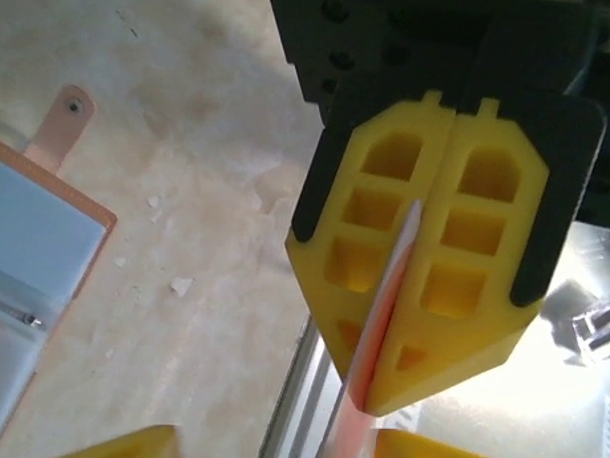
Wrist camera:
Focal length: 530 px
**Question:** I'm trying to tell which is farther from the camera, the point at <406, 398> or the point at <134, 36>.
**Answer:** The point at <134, 36>, I'd say.

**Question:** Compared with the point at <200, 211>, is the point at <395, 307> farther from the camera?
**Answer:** No

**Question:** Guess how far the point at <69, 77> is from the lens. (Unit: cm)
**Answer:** I'd estimate 32.0 centimetres.

